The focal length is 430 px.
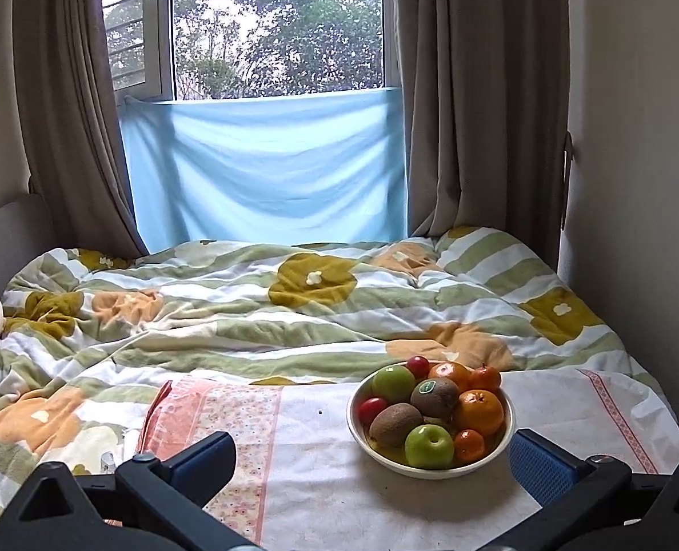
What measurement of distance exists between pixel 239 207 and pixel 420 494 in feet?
4.968

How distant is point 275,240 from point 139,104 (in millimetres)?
842

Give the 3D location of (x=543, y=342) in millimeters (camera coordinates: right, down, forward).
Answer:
(485, 149, 926)

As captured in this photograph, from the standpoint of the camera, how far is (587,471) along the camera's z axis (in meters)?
0.083

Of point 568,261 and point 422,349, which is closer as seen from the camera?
point 422,349

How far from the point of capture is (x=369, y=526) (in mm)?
364

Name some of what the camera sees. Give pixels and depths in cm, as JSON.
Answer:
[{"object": "white bowl", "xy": [510, 415], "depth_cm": 45.0}, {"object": "blue sheet", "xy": [263, 169], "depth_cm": 168.2}]

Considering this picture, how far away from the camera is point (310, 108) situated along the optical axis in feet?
5.226

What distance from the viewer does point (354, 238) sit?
5.804 feet

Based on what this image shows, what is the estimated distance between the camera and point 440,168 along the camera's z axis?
137.1cm

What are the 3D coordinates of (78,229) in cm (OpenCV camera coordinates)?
(-109.2, -22.9, 154.4)

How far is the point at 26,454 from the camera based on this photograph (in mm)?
641

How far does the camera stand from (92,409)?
0.818 m

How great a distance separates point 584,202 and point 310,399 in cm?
128.5

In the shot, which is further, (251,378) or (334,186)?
(334,186)

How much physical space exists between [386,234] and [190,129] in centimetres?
93.0

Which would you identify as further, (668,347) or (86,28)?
(86,28)

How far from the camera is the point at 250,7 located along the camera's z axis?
4.780 ft
